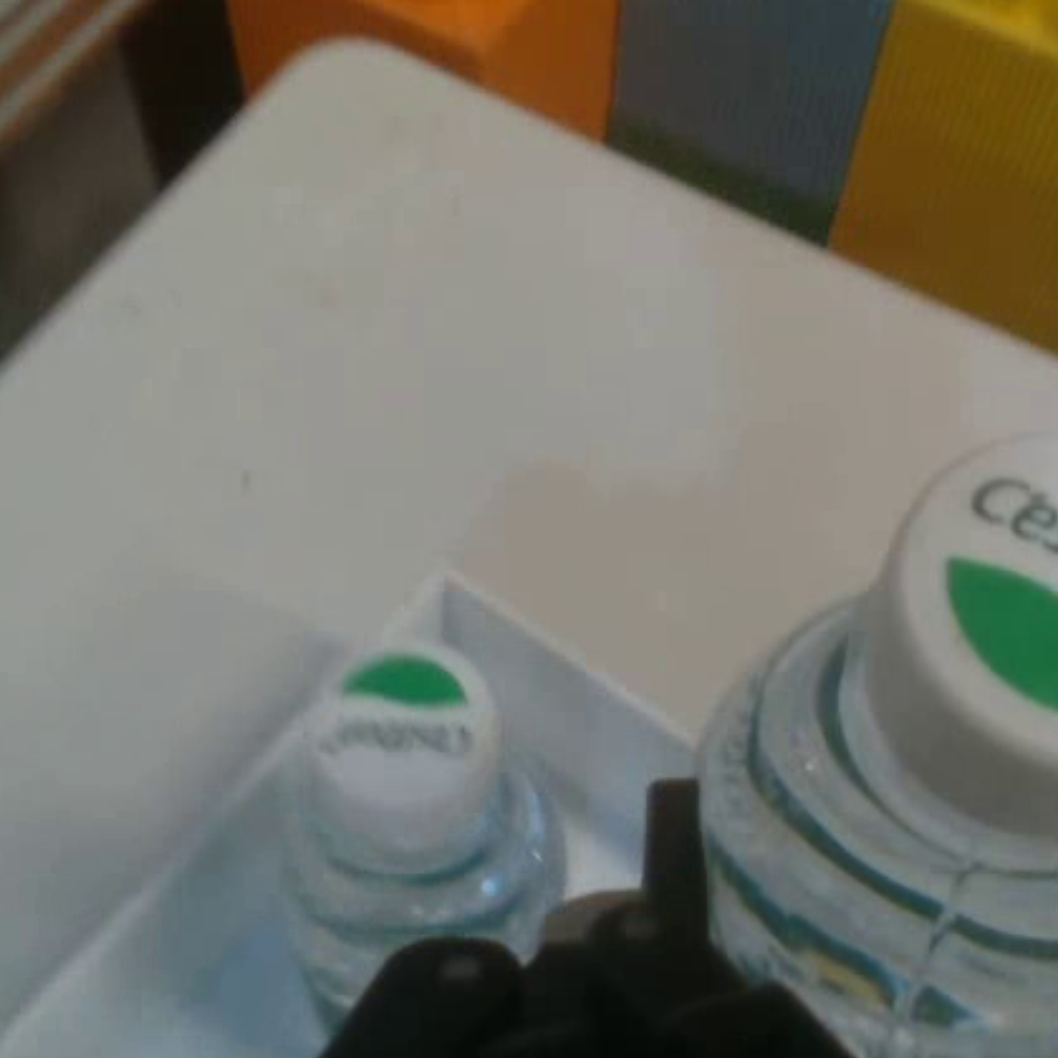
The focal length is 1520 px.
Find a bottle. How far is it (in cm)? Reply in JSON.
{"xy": [420, 837], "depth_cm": 27.4}
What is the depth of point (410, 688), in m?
0.264
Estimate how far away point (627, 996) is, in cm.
12.4
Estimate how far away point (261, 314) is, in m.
0.542
